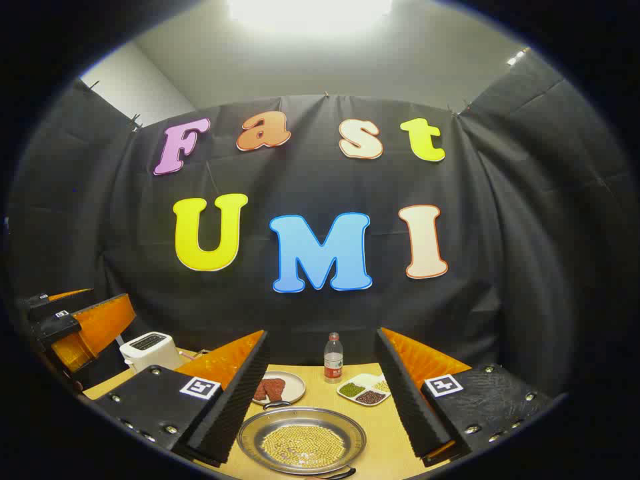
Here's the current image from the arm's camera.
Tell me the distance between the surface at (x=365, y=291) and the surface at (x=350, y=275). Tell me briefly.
Close to 9.1 cm.
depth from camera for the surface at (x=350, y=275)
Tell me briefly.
Looks like 74.4 cm.
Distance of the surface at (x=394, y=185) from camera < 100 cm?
Yep.
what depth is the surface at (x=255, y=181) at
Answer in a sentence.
It's about 77.5 cm away.
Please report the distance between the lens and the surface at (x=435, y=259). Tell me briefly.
About 73.3 cm.
